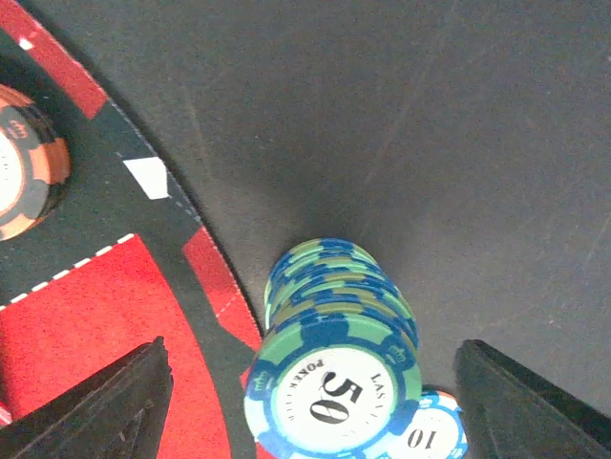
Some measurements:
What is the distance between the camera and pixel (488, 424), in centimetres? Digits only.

8.1

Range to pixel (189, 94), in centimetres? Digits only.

10.3

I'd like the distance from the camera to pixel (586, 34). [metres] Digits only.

0.110

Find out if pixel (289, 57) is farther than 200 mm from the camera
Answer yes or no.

no

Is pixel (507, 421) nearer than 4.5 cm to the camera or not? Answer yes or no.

no

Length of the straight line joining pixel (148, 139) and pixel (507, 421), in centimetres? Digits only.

10.9

